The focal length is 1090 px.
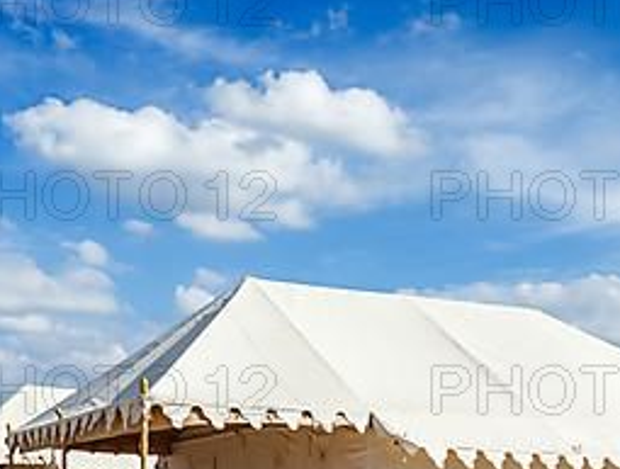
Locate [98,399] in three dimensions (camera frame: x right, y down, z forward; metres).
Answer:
(-1.92, 1.51, 9.68)

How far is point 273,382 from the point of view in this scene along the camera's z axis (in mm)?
9109

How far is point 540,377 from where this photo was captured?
37.7 feet

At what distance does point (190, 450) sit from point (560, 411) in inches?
179

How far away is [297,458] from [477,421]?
1.84 m

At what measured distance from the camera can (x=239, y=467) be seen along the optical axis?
39.0ft

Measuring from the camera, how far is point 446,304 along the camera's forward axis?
13.0 meters

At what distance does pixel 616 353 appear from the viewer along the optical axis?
13507mm

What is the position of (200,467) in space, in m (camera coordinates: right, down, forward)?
(-1.31, 2.82, 12.90)

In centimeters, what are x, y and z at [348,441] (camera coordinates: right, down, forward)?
(35, 187, 977)

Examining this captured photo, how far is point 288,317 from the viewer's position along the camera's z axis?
10.7m

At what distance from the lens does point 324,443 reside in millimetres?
10158

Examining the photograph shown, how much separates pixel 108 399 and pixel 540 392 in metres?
4.45

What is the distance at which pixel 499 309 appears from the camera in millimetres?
13500

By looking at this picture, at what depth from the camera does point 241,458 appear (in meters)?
11.8
